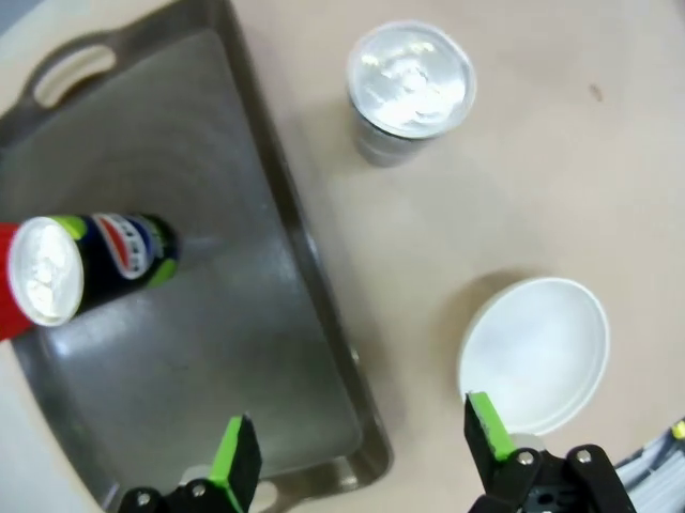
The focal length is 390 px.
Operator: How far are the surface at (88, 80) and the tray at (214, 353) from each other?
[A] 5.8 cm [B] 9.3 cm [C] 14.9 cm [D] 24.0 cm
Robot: [D]
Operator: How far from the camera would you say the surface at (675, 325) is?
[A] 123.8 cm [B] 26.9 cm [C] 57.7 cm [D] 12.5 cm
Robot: [B]
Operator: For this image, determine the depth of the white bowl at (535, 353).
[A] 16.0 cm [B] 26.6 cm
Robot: [B]
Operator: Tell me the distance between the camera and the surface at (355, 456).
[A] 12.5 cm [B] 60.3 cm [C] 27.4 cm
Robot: [C]
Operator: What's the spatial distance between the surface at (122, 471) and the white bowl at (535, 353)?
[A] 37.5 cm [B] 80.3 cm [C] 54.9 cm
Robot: [A]
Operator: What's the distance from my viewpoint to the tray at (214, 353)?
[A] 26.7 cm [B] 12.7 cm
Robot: [A]
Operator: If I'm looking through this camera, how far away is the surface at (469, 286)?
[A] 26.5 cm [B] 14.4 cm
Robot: [A]
